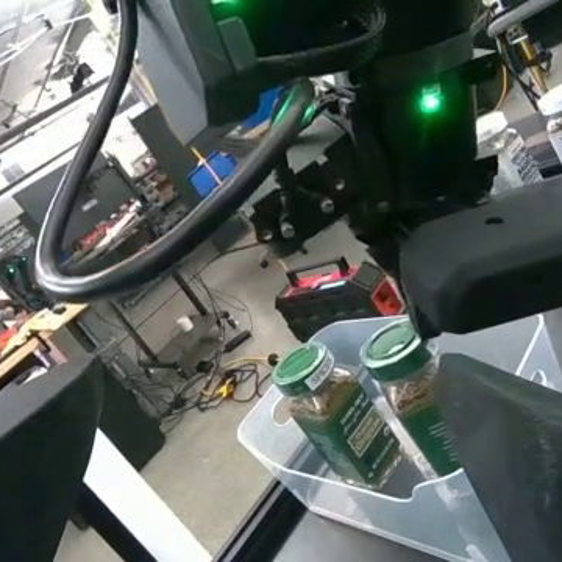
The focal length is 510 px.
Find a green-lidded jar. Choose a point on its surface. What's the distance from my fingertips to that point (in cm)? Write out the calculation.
Where the fingertips would meet: at (273, 374), depth ≈ 11.0 cm
Green-lidded jar: at (331, 406), depth ≈ 34.1 cm
Ahead = object depth - fingertip depth = 34.1 - 11.0 = 23.1 cm
Right of the fingertips ≈ 6.1 cm
Down from the fingertips ≈ 6.3 cm
Distance = sqrt(ahead^2 + right^2 + down^2) = sqrt(23.1^2 + 6.1^2 + 6.3^2) = 24.7 cm
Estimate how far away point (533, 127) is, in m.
0.57
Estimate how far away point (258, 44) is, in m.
0.16
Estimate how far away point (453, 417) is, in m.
0.10
